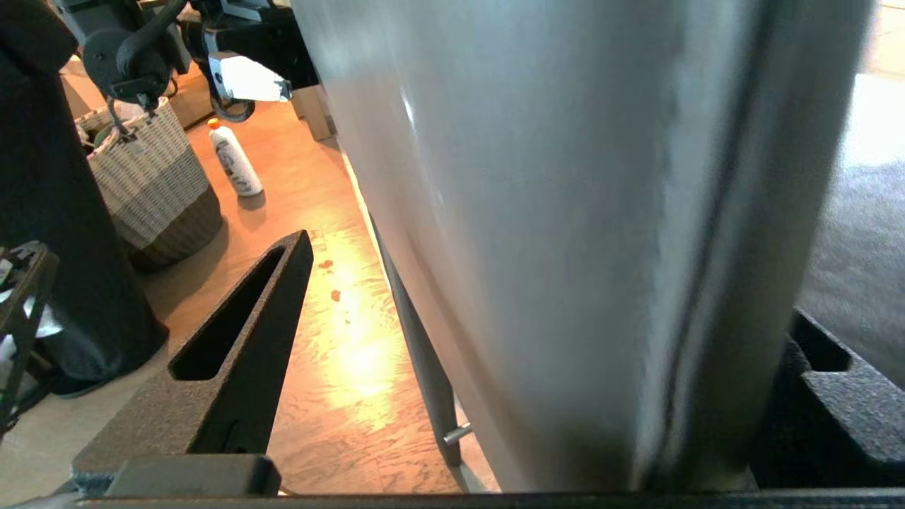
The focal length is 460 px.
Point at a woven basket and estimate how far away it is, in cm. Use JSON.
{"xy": [161, 202], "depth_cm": 125.8}
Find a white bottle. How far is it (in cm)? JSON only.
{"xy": [230, 154], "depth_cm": 144.9}
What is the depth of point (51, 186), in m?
0.86
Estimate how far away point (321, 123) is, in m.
1.77
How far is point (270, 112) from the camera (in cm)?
207.8
